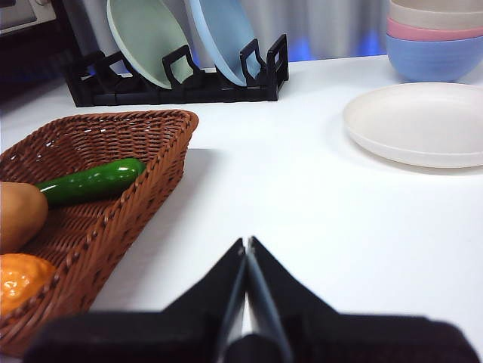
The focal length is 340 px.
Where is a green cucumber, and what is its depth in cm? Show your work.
Location: (94, 182)
Edge pixels: (89, 168), (98, 200)
Size in the image = sqrt((98 - 89)^2 + (200 - 168)^2) = 33 px
Real size: about 3.2 cm
Distance from the camera = focal length * real size / size in the image = 340 * 3.2 / 33 = 33.0 cm
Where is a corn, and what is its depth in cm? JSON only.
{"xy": [19, 280], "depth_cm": 21.1}
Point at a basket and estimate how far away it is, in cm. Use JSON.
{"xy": [129, 197], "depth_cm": 26.2}
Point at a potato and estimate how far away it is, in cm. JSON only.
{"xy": [19, 215], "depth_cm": 27.2}
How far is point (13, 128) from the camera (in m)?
0.613
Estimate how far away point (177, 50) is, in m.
0.627
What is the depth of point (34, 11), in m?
0.732
